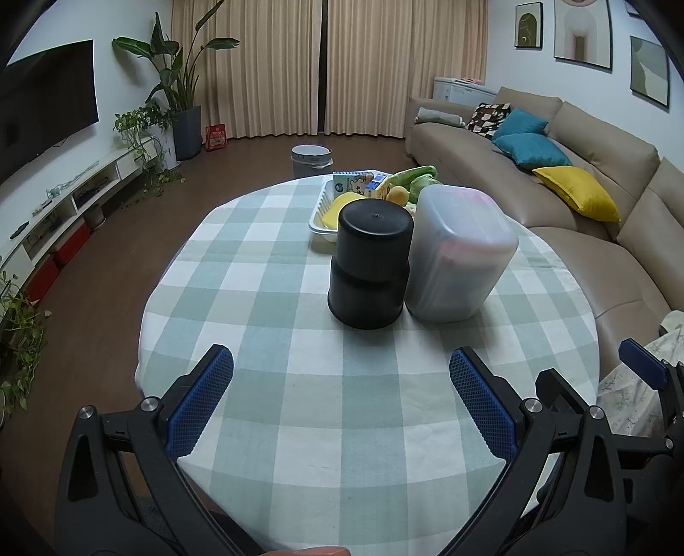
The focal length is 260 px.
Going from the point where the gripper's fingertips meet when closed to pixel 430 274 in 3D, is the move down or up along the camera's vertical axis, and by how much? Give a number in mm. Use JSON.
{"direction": "up", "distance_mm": 34}

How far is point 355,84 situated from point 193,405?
3022 millimetres

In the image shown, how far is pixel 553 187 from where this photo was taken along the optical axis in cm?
83.0

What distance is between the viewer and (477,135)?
5.015 ft

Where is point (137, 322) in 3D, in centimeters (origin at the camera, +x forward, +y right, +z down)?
(81.4, -81.0, 19.8)

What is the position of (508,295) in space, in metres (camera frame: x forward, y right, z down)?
(0.317, 0.238, 0.031)

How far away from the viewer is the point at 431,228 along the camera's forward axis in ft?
0.747

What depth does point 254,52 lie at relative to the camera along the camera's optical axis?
6.449 feet

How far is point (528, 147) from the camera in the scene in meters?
1.017

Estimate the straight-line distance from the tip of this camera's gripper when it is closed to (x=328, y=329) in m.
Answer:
0.149

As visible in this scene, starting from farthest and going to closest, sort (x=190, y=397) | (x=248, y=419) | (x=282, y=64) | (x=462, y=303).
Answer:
(x=282, y=64)
(x=462, y=303)
(x=248, y=419)
(x=190, y=397)

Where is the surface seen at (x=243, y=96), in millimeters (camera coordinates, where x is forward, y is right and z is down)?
(2306, -1065, -1954)

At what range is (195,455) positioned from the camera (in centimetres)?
16.3

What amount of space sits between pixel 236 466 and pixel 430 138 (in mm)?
1875

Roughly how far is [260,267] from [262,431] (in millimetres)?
217

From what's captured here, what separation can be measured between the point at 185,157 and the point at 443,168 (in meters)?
2.376

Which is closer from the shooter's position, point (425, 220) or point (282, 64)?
point (425, 220)

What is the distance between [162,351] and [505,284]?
457 mm

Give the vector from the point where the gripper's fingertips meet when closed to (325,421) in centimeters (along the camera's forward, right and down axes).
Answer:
(7.2, -1.2, 9.3)

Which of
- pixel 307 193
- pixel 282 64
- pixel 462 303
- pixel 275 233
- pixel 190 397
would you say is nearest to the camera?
pixel 190 397

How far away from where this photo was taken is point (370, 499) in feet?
0.488

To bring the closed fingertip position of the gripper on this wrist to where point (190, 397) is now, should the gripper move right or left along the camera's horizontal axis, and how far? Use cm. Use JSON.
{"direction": "left", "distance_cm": 5.0}

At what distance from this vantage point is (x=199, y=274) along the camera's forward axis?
0.333 meters

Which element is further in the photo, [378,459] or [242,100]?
[242,100]

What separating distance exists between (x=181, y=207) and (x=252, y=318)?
1562 mm

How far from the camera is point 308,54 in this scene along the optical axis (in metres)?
2.024

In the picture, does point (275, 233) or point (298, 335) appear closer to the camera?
point (298, 335)
